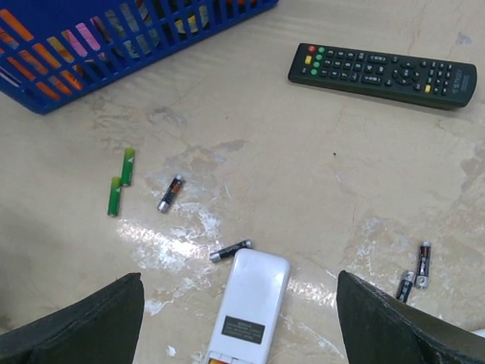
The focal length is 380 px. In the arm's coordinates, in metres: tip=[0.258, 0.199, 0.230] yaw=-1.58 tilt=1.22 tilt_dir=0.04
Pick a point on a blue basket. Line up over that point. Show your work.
Blue basket: at (48, 52)
Spot straight below the gripper: (275, 329)
Offset right in the picture ~ -0.215 m
Offset up in the picture ~ 0.270 m
Picture right, in the arm's axes = (cos(yaw), sin(yaw)) = (cos(-1.58), sin(-1.58)) = (-0.009, -1.000)
Picture up, in the arm's axes = (-sin(yaw), cos(yaw)) = (1.000, -0.009)
Move = offset right * picture right + offset up * picture up = -0.215 * (-0.009, -1.000) + 0.270 * (1.000, -0.009) = (0.272, 0.213) m
Target = tip + move = (0.258, 0.199) + (0.272, 0.213) = (0.530, 0.412) m
Distance to move = sqrt(0.272**2 + 0.213**2) = 0.345 m
Already lined up (within 0.02 m)? 0.345 >= 0.02, so no
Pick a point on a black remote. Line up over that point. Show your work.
Black remote: at (436, 83)
Spot straight below the gripper: (275, 329)
Offset right in the picture ~ 0.169 m
Offset up in the picture ~ 0.233 m
Picture right, in the arm's axes = (cos(yaw), sin(yaw)) = (cos(-1.58), sin(-1.58)) = (-0.009, -1.000)
Picture up, in the arm's axes = (-sin(yaw), cos(yaw)) = (1.000, -0.009)
Move = offset right * picture right + offset up * picture up = 0.169 * (-0.009, -1.000) + 0.233 * (1.000, -0.009) = (0.231, -0.171) m
Target = tip + move = (0.258, 0.199) + (0.231, -0.171) = (0.489, 0.028) m
Distance to move = sqrt(0.231**2 + (-0.171)**2) = 0.287 m
Already lined up (within 0.02 m)? 0.287 >= 0.02, so no
